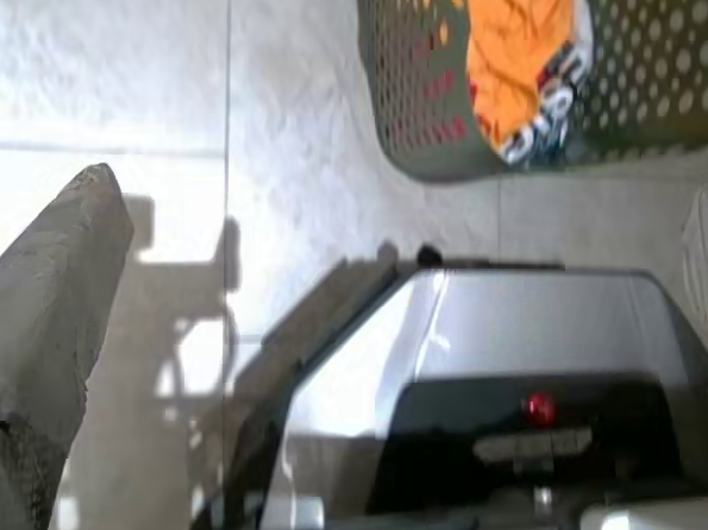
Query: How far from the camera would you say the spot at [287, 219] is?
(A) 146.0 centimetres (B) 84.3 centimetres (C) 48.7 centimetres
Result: (B)
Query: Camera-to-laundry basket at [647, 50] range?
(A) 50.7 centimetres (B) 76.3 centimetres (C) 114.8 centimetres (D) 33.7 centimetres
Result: (B)
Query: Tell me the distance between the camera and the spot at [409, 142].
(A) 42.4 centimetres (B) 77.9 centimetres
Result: (B)
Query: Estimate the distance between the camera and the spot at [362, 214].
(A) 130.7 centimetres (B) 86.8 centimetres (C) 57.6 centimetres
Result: (B)
